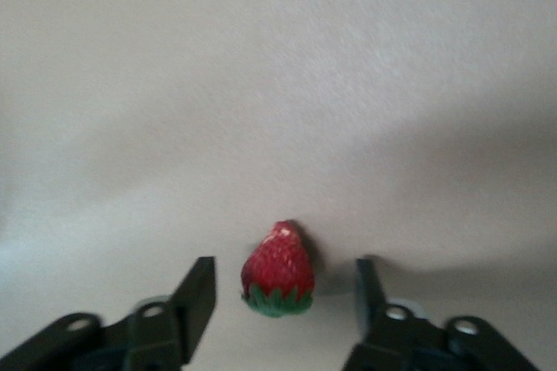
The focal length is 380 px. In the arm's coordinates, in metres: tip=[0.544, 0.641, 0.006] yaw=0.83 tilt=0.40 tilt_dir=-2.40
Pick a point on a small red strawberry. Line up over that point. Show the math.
Small red strawberry: at (276, 273)
Going straight down, the gripper lands at: (287, 276)
Offset right in the picture ≈ 0.002 m
Offset up in the picture ≈ 0.008 m
Picture right, in the arm's axes = (cos(yaw), sin(yaw)) = (cos(0.83), sin(0.83)) = (0.675, 0.738)
Picture up, in the arm's axes = (-sin(yaw), cos(yaw)) = (-0.738, 0.675)
Move = offset right · picture right + offset up · picture up = 0.002 · (0.675, 0.738) + 0.008 · (-0.738, 0.675) = (-0.005, 0.007) m
New position = tip + move = (0.544, 0.641) + (-0.005, 0.007) = (0.539, 0.648) m
Length of the move = √((-0.005)² + 0.007²) = 0.009 m
Lined up before moving (within 0.02 m)? 0.009 < 0.02, so yes
